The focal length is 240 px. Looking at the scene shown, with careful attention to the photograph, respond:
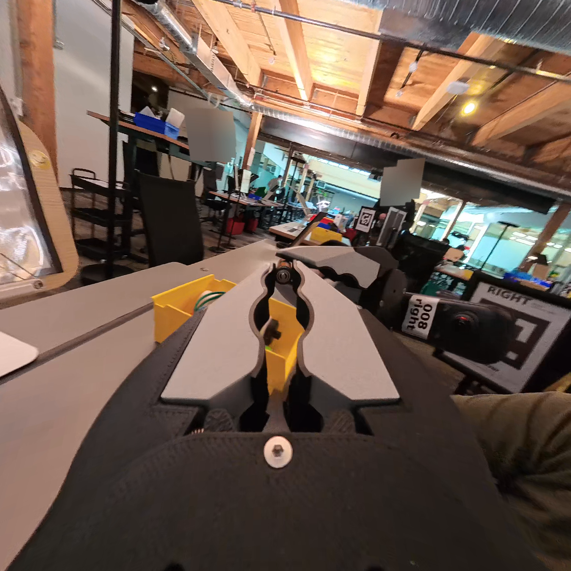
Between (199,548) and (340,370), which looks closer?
(199,548)

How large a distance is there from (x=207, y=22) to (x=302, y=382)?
5415mm

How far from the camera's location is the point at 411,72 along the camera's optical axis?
3.591 metres

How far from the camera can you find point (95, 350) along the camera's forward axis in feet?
1.414

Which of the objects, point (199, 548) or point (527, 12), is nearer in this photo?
point (199, 548)

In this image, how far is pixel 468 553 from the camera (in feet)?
0.125

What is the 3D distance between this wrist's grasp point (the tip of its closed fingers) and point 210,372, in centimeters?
9.4

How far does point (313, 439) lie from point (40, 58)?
331.3 cm

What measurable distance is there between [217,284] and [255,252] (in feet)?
3.038

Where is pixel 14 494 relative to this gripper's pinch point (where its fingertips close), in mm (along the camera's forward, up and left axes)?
(87, -224, 271)

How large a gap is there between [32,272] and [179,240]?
86.1cm

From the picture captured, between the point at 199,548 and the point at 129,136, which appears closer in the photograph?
the point at 199,548

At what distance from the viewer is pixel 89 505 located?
0.043m

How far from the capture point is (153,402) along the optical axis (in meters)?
0.064

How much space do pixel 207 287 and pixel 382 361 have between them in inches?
23.97

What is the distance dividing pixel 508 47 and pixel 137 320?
4.752 metres

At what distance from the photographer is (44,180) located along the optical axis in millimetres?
351

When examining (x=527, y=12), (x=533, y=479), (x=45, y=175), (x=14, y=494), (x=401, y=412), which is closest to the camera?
(x=401, y=412)

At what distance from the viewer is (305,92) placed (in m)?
4.926

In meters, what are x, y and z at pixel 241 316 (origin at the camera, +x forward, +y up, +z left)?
(0.092, -0.012, 0.017)

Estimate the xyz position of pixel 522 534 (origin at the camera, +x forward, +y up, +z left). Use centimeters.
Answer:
(27.5, -28.7, -27.2)

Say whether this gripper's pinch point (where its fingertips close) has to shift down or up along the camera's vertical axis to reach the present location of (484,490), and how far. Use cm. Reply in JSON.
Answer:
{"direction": "down", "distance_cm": 5.5}

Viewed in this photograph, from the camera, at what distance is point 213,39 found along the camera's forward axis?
4.135 m

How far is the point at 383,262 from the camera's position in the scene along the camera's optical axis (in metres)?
0.212

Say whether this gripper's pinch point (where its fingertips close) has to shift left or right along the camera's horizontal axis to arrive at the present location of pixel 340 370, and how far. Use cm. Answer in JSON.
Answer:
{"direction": "right", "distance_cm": 1.7}

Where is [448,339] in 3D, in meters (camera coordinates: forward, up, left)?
(0.200, -0.045, -0.136)

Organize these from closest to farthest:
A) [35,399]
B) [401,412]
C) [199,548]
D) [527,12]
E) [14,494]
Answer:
1. [199,548]
2. [401,412]
3. [14,494]
4. [35,399]
5. [527,12]
